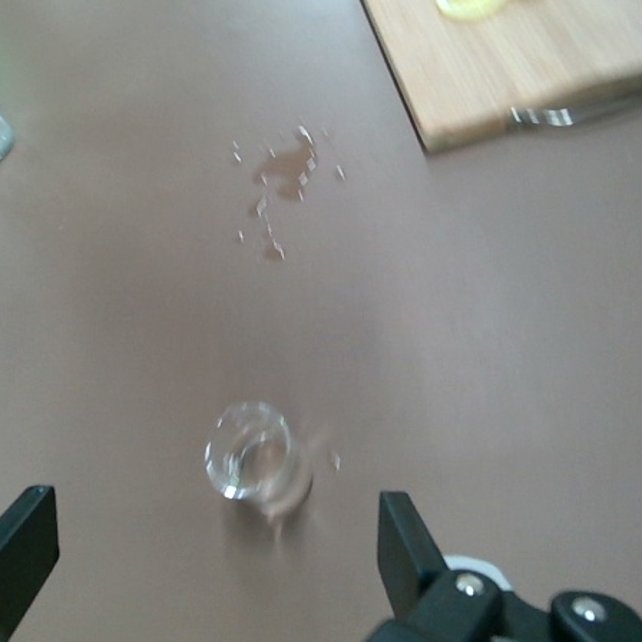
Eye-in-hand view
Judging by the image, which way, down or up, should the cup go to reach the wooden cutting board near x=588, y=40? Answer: up
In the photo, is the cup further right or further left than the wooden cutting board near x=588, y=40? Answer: left
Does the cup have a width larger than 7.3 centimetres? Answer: nope
